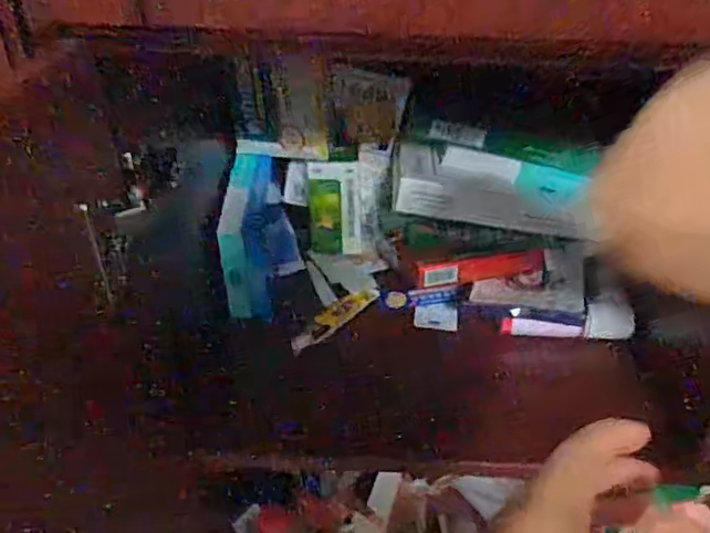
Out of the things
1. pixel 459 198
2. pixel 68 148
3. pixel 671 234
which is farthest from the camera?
pixel 459 198

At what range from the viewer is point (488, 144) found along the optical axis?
606mm

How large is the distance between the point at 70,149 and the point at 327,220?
297mm

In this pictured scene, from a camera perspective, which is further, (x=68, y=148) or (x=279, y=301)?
(x=279, y=301)

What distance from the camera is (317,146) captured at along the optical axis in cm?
64.2

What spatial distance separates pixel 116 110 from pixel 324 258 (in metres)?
0.31

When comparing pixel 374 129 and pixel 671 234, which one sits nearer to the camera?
pixel 671 234

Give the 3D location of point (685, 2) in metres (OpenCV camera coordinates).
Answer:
(0.141, -0.113, 0.283)

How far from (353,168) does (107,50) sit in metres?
0.28

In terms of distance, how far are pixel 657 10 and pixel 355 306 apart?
39.9 cm

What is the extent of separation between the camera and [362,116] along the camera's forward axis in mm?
640

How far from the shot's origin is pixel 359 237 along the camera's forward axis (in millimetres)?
694

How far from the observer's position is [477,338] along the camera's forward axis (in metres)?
0.63

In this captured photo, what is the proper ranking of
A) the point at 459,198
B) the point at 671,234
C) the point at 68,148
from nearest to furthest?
1. the point at 671,234
2. the point at 68,148
3. the point at 459,198

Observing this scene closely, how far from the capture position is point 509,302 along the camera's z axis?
0.60 metres

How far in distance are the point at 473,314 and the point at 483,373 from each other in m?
0.06

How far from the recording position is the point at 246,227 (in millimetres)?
615

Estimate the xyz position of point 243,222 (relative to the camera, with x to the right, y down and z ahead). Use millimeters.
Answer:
(-103, -40, 615)

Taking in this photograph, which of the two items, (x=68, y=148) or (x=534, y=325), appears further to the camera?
(x=534, y=325)

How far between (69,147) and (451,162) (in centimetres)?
34.0

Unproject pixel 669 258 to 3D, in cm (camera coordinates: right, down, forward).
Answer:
(10.8, -0.3, 22.7)

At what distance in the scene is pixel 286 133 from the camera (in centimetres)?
63.1

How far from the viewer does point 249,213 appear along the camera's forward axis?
62.1 cm
